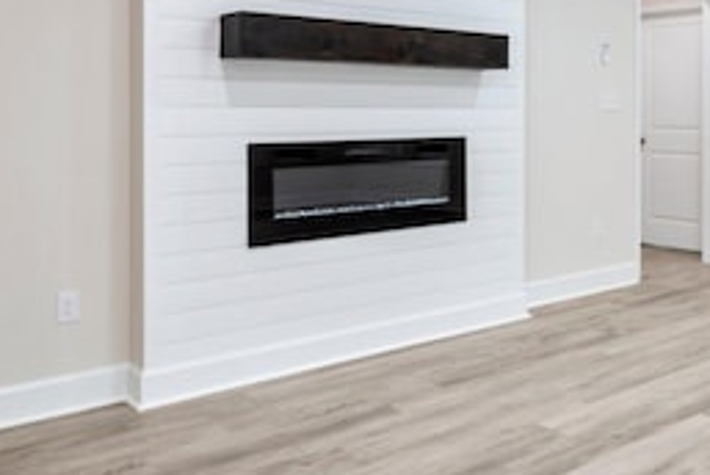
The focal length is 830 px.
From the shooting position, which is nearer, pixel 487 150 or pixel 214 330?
pixel 214 330

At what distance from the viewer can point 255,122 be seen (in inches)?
150

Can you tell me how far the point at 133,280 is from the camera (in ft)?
12.2

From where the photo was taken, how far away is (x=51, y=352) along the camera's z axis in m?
3.62

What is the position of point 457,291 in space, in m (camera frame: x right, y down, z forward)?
(0.58, 0.28, 4.61)

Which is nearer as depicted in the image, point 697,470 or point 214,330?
point 697,470

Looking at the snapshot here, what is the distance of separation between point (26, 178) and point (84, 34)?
615 millimetres

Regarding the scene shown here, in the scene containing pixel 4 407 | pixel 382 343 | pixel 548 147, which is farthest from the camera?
pixel 548 147

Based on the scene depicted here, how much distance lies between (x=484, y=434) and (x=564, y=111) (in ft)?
8.61

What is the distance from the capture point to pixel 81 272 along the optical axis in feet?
12.0

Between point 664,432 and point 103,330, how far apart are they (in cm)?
230

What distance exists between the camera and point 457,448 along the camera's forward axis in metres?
3.11

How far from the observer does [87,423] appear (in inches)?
140

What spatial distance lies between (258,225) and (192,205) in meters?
0.32

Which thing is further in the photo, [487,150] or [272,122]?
[487,150]

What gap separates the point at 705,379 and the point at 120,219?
266 cm

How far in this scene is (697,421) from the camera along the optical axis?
10.6 feet

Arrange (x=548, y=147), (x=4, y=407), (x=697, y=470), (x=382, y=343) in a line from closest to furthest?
(x=697, y=470) < (x=4, y=407) < (x=382, y=343) < (x=548, y=147)

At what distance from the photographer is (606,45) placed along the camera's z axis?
5.32 meters

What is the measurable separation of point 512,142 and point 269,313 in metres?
1.74

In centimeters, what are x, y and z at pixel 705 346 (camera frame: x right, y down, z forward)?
(181, 56, 418)

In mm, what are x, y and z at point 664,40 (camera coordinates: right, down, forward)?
(2736, -1732, 6846)

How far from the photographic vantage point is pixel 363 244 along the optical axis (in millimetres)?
4222
